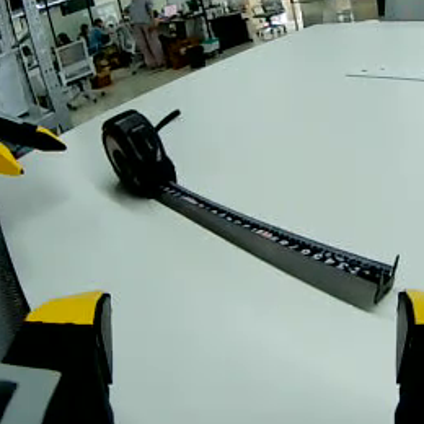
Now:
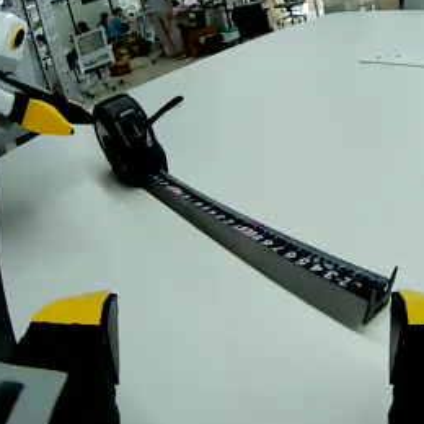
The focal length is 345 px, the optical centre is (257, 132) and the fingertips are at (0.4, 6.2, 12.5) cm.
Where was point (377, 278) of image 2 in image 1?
[383, 266]
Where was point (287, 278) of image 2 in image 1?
[301, 270]
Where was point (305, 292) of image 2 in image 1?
[318, 281]
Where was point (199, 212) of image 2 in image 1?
[214, 219]
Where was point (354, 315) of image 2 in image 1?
[365, 297]
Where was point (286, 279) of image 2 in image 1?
[299, 271]
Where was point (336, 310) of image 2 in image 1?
[348, 294]
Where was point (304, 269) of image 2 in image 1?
[318, 263]
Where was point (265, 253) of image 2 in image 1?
[281, 251]
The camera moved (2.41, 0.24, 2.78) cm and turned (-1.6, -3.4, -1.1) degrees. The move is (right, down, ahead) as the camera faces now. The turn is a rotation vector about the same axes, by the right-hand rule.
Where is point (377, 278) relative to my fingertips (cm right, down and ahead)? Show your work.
Match in image 1: (383, 266)
Lens distortion: significant, but it mostly cancels in the depth
Corrected for the turn = (383, 266) rotated by (1.6, 3.4, 1.1) degrees = (403, 261)
Parallax in x = 403 - 377 = 26 px
Pixels from centre = 403 - 257 = 146 px
Depth = (focal length * move right - pixels from centre * move ahead) / parallax = (345 * 2.41 - 146 * 2.78) / 26 = (831.45 - 405.88) / 26 = 425.57 / 26 = 16.4 cm
Right of the camera ≈ 6.4 cm
Down from the camera ≈ 7.8 cm
From the fingertips = (right, down, depth) - fingertips = (6.4, 7.8, 16.4) - (0.4, 6.2, 12.5) = (6.0, 1.6, 3.9) cm
Between the fingers? no
